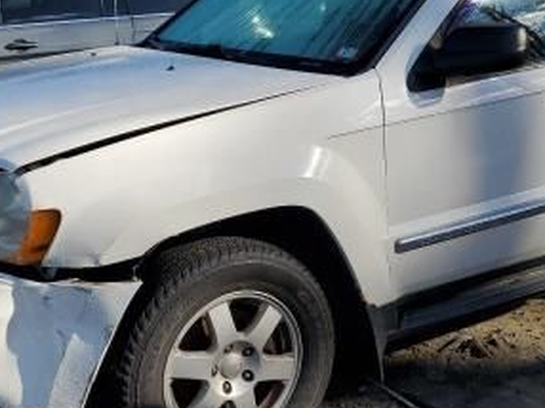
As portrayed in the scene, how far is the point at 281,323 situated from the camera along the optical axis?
3033 millimetres

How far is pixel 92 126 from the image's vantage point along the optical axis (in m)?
2.76

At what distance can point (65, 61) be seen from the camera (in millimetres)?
3816

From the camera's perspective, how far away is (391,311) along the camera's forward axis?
10.7 ft

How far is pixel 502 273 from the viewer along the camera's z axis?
11.7ft

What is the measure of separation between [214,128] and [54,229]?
22.4 inches

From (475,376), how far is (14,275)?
1.91 metres

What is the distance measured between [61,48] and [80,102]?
13.3ft

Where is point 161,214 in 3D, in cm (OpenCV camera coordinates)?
(-31, 3, 269)

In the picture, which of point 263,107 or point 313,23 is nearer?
point 263,107

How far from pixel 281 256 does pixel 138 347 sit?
1.74 ft

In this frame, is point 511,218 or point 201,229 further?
point 511,218

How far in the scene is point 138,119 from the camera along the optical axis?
2.81m

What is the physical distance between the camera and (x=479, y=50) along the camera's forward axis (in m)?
3.16

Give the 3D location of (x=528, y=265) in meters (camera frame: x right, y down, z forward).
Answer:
(1.00, 0.24, 3.64)

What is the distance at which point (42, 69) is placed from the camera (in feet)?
11.9

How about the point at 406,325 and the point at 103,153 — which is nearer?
the point at 103,153

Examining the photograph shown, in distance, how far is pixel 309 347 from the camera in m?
3.09

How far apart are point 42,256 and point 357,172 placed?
41.3 inches

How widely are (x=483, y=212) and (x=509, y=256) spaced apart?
26cm

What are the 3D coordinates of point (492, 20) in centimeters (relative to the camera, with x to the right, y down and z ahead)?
(81, -67, 341)
